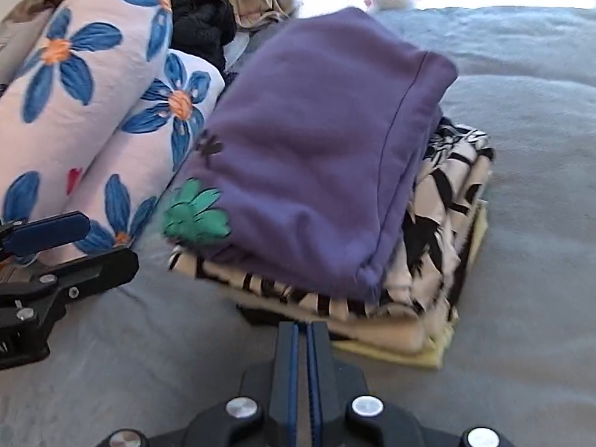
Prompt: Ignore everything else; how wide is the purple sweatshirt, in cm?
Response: 20.0

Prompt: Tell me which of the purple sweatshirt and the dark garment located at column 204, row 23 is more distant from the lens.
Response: dark garment

